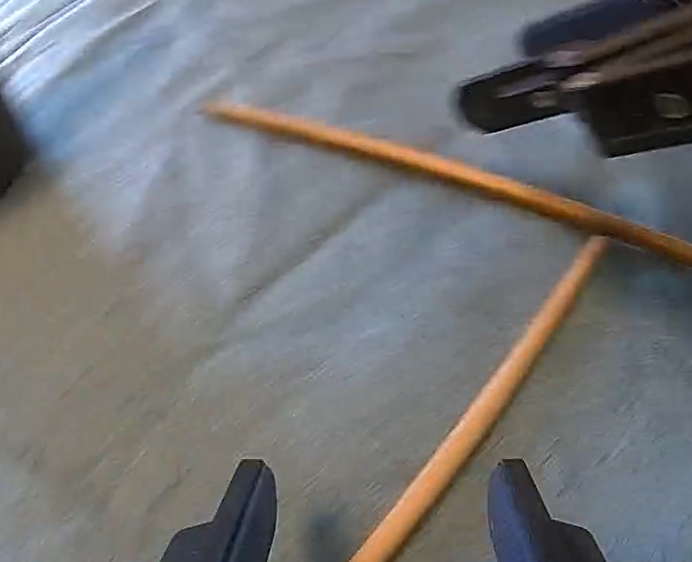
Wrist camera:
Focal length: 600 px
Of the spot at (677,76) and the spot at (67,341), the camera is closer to the spot at (677,76).
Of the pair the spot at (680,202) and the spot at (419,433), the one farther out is the spot at (680,202).
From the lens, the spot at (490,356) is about 16.5 centimetres away.
